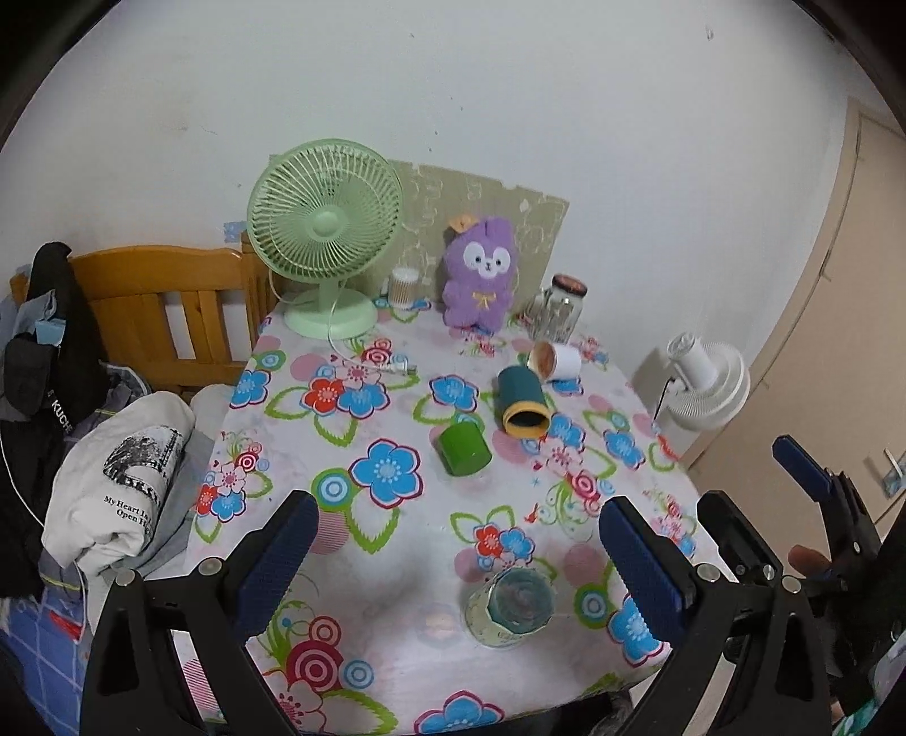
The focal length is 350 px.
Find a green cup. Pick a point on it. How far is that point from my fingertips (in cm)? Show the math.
Where the fingertips would meet: at (455, 486), depth ≈ 13.1 cm
Green cup: at (465, 448), depth ≈ 38.7 cm
Forward = object depth - fingertip depth = 38.7 - 13.1 = 25.6 cm
Right of the fingertips ≈ 1.0 cm
Down from the fingertips ≈ 2.5 cm
Total distance = sqrt(forward^2 + right^2 + down^2) = sqrt(25.6^2 + 1.0^2 + 2.5^2) = 25.7 cm
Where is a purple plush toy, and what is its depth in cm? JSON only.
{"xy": [482, 275], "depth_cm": 60.9}
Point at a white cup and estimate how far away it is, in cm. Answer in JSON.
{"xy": [555, 360], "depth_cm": 55.2}
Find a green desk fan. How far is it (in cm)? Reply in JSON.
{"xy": [325, 238], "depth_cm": 39.8}
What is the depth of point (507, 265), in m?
0.625
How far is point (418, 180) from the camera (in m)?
0.551
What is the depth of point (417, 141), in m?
0.498
